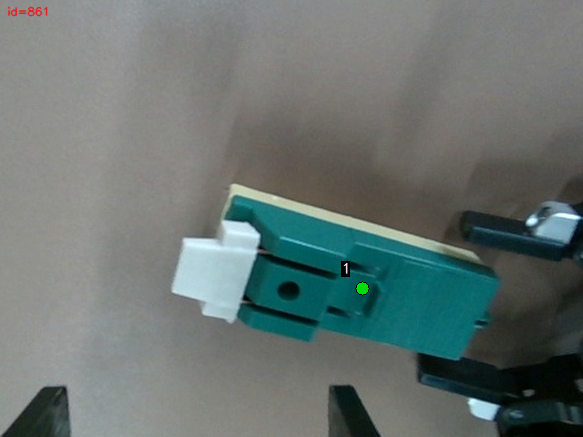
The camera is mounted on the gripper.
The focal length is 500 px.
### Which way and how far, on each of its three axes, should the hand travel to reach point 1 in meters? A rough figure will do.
0.07 m to the right, then 0.03 m up, then 0.04 m forward.

